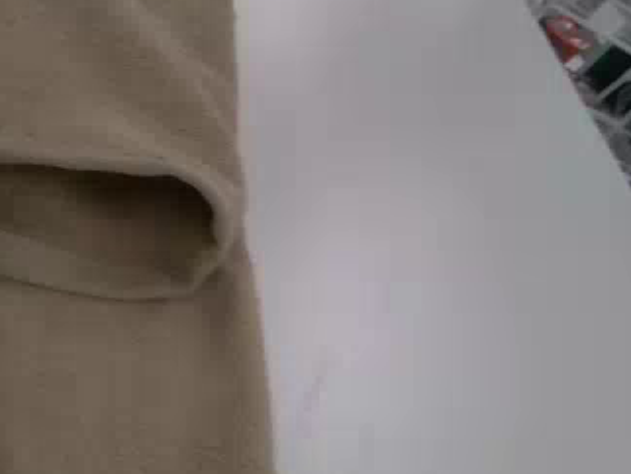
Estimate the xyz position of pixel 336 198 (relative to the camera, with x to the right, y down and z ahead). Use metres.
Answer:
(0.011, -0.021, 0.423)

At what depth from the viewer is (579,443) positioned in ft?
1.329

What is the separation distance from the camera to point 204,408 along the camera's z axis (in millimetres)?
278

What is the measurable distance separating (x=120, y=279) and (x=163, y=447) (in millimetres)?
66

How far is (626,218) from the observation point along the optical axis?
61.5 centimetres

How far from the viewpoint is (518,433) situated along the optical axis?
15.08 inches

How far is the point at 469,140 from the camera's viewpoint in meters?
0.555

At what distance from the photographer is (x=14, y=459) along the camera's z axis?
234mm

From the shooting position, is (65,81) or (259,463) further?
(65,81)

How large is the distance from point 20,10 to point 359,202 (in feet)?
0.662

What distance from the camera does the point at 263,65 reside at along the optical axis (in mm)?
470

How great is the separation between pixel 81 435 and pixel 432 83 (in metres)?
0.413

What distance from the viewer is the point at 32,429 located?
9.53 inches

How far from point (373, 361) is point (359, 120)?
0.187 m

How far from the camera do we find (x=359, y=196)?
1.432 ft

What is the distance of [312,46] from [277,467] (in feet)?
1.029

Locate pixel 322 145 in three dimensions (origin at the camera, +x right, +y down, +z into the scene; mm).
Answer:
(4, -53, 450)

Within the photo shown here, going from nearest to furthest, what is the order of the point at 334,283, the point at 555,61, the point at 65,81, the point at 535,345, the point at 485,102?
the point at 65,81 → the point at 334,283 → the point at 535,345 → the point at 485,102 → the point at 555,61

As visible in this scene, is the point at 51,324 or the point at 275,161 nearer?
the point at 51,324

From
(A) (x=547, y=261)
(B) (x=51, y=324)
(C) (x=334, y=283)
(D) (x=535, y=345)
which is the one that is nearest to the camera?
(B) (x=51, y=324)

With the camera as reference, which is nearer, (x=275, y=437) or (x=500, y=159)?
(x=275, y=437)

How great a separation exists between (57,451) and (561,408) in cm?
27.3

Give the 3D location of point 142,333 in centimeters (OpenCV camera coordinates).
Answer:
(-6.5, 3.6, 28.5)
